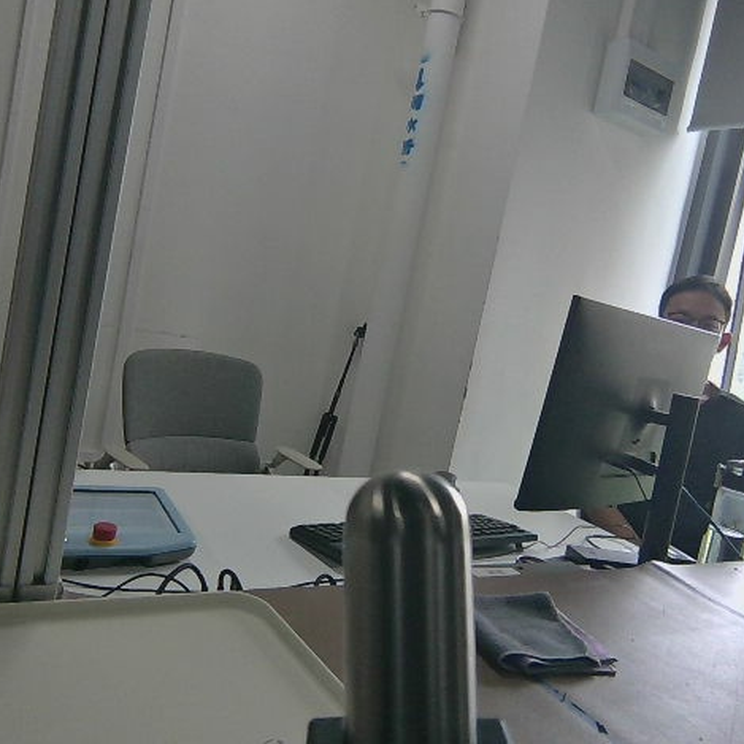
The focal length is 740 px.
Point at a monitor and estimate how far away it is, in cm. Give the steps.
Location: (628, 375)
Endpoints: (596, 507), (649, 316)
Size in the image = sqrt((649 - 596)**2 + (507 - 316)**2) = 198 px
True size ~ 31.6 cm
Depth = focal length * true size / size in the image = 740 * 31.6 / 198 = 118.1 cm
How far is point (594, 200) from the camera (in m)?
2.603
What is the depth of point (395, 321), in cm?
269.3
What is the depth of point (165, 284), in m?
2.590
